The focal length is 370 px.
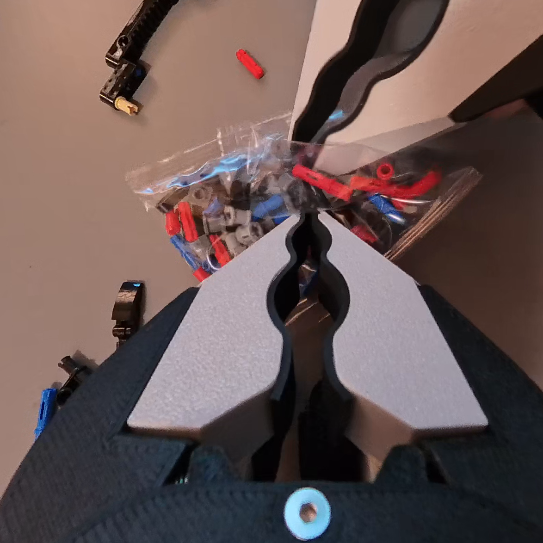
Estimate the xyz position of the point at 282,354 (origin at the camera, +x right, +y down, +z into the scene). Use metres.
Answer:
(0.003, 0.017, 0.078)

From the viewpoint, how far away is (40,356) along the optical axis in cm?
17.1

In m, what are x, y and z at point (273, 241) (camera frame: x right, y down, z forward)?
(0.002, -0.010, 0.113)

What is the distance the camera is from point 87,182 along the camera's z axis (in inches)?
6.92

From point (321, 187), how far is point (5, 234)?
0.477ft

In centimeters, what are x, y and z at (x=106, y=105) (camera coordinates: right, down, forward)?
(-7.5, -7.8, 17.8)

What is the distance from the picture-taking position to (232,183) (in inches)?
5.68

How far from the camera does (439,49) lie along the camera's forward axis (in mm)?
90

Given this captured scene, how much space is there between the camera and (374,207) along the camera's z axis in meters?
0.131

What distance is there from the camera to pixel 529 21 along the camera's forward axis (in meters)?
0.075

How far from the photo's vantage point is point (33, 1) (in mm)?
193

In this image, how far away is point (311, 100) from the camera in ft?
0.408

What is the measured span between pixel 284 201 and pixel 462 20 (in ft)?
0.253

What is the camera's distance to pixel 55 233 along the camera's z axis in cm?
17.6
